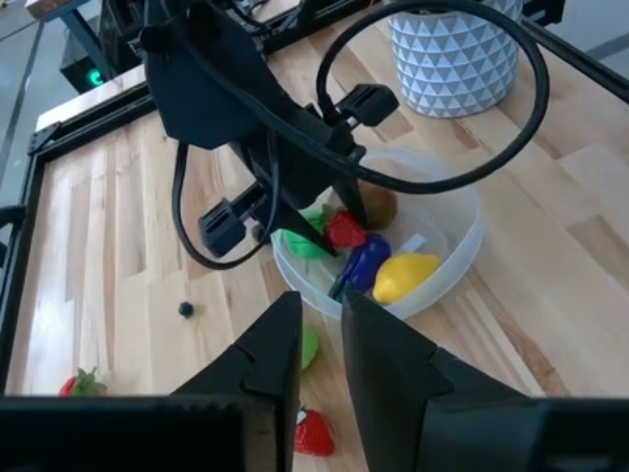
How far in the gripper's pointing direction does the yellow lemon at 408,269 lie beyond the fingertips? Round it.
About 8in along the axis.

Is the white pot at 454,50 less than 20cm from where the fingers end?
Nope.

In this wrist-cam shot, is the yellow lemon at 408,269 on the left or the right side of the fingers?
Looks like right.

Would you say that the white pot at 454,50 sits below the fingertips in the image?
Nope.

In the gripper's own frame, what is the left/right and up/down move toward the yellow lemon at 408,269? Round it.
Shift 3in right and 3in down.

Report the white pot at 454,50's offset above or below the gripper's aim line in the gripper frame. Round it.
Move 4in up.

